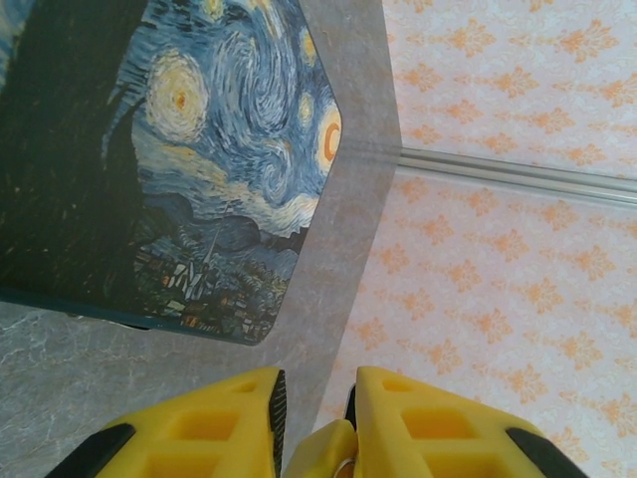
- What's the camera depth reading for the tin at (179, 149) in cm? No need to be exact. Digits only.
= 11
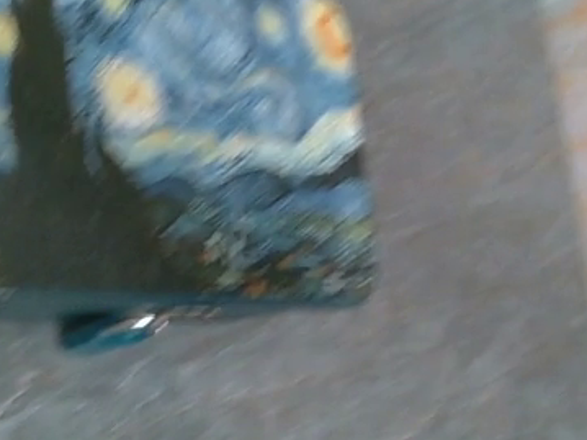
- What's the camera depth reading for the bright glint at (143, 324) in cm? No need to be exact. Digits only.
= 21
